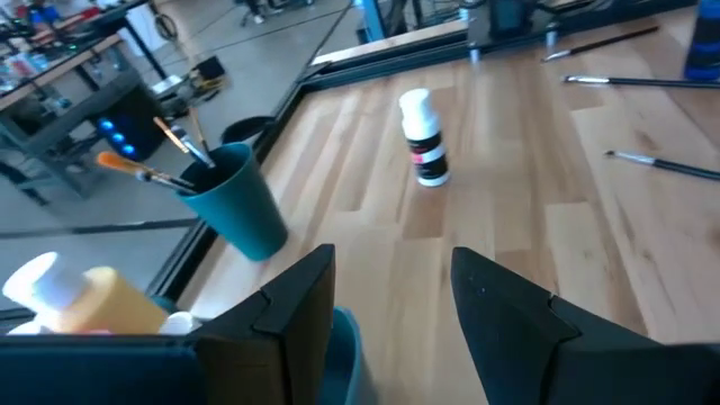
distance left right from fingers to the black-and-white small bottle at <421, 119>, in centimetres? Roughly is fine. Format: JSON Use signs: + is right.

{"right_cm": 4}

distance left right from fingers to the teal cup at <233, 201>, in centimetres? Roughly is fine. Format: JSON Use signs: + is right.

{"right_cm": -13}

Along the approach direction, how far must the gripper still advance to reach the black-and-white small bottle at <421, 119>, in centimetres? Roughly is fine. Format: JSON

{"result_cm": 24}

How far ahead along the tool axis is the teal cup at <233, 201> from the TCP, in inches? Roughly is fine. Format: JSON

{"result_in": 8}

